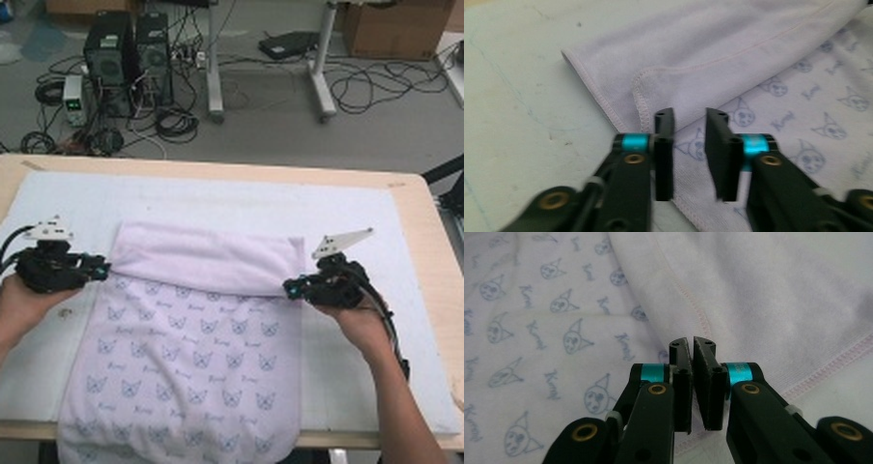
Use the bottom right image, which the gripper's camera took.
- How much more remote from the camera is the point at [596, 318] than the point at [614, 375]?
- The distance from the camera to the point at [596, 318] exceeds that to the point at [614, 375] by 2.6 cm.
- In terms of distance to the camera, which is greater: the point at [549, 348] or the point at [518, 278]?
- In this photo, of the point at [549, 348] and the point at [518, 278], the more distant one is the point at [518, 278].
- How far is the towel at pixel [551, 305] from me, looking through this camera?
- The distance from the camera to the towel at pixel [551, 305] is 19.0 cm.
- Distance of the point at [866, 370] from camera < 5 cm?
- nope
